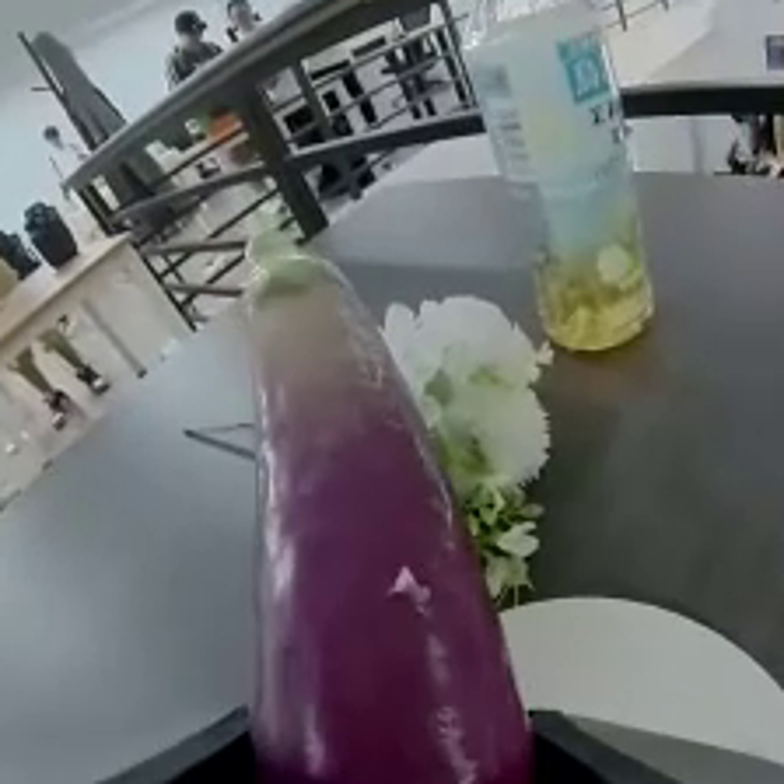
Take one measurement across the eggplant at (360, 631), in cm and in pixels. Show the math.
Physical span ≈ 4.0 cm
Opposite edges: (260, 634), (498, 627)
Span in the image = √((498 - 260)² + (634 - 627)²) = 238 px
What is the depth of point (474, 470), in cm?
22.7
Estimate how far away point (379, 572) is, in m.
0.08
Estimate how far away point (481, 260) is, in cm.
41.6
